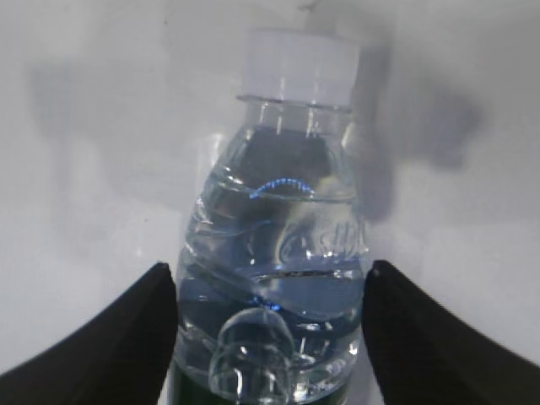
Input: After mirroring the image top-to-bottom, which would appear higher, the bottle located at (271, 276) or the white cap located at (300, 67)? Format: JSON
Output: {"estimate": "the bottle"}
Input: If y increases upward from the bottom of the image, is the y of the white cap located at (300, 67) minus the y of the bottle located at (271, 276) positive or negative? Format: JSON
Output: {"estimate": "positive"}
